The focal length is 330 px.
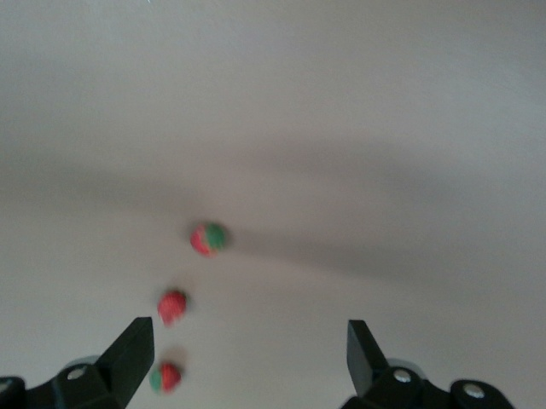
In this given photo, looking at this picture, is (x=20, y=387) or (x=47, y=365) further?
(x=47, y=365)

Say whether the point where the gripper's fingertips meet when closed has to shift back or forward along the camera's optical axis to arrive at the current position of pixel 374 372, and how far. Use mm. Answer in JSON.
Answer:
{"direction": "back", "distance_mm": 51}

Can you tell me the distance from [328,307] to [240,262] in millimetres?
117

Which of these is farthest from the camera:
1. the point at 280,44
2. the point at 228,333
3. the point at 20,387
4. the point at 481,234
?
the point at 228,333

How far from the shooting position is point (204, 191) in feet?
1.085

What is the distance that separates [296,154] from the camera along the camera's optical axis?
0.318m

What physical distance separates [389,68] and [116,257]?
33.3cm

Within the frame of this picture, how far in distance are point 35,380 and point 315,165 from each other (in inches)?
17.59

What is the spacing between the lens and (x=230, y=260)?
0.360 metres

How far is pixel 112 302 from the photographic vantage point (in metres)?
0.378

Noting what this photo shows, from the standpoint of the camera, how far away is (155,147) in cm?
31.4

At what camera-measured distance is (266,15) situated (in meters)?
0.273

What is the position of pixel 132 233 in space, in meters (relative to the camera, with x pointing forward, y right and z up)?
(0.347, -0.150, -0.030)

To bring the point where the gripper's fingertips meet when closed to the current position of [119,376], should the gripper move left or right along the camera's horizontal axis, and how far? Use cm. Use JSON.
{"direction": "left", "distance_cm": 4.5}

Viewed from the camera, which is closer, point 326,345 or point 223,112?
point 223,112

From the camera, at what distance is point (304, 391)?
1.423ft

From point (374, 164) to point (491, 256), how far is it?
17.8 centimetres

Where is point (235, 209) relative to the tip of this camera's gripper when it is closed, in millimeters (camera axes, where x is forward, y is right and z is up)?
(174, -30, 56)

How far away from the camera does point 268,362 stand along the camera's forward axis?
0.415m

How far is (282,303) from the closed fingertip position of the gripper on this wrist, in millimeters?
226

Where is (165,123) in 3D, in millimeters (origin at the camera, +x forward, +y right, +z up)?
(306, -101, 77)

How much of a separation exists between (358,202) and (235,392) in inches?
11.87

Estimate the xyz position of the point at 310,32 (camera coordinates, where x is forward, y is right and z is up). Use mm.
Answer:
(279, 30, 147)

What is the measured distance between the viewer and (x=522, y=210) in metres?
0.342

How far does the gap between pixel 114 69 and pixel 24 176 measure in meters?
0.145

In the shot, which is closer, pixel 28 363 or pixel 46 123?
pixel 46 123

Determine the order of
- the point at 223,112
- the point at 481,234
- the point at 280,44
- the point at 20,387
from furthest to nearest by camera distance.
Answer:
1. the point at 481,234
2. the point at 223,112
3. the point at 280,44
4. the point at 20,387
